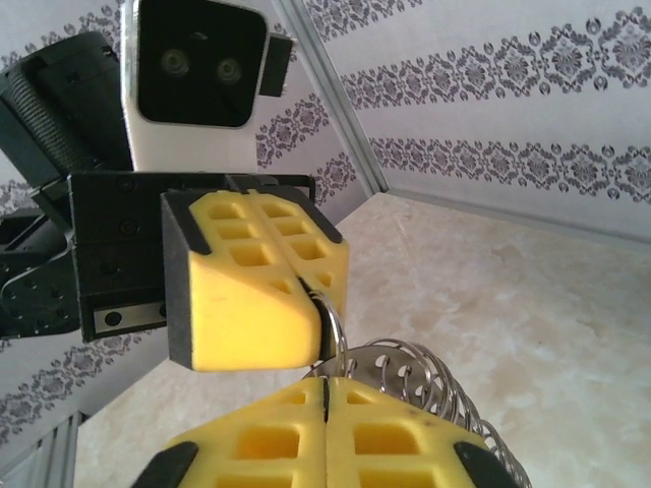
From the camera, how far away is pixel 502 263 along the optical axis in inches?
20.18

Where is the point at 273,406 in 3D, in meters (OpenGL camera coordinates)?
(-0.010, -0.030, -0.076)

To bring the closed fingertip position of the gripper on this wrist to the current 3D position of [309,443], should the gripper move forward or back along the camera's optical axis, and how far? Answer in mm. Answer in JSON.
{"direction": "back", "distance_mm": 30}

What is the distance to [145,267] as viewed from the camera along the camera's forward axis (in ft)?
0.491

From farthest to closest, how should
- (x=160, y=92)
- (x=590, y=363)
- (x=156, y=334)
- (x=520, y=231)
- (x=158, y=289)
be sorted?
(x=156, y=334) > (x=520, y=231) > (x=590, y=363) > (x=158, y=289) > (x=160, y=92)

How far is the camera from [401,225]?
70.0 cm

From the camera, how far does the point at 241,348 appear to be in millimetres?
104

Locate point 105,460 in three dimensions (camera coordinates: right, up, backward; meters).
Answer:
(-0.321, -0.308, -0.575)

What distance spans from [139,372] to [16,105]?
67.9 centimetres

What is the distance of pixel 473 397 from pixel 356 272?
29.8cm

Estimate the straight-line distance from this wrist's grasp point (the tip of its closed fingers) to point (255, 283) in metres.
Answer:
0.033

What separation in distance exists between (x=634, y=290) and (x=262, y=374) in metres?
0.453

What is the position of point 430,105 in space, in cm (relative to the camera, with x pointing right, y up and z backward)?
(16.1, 21.9, -61.0)

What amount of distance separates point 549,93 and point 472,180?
0.682 feet

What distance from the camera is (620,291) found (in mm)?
404

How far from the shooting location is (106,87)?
0.189m

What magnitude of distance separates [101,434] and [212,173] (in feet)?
2.156

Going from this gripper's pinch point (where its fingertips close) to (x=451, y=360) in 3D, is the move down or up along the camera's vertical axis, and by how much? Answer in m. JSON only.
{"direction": "down", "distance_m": 0.087}

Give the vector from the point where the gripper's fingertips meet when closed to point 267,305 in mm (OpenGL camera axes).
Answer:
(-15, 21, -6)

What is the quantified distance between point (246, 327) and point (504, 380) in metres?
0.364

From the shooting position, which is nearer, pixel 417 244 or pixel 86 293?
pixel 86 293

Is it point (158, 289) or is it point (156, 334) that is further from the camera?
point (156, 334)

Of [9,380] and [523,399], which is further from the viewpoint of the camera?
[9,380]

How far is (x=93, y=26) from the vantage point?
0.591m

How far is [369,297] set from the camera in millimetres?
588

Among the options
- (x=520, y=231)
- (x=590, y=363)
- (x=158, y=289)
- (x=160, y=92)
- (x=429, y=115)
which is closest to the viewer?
(x=160, y=92)

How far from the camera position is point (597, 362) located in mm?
360
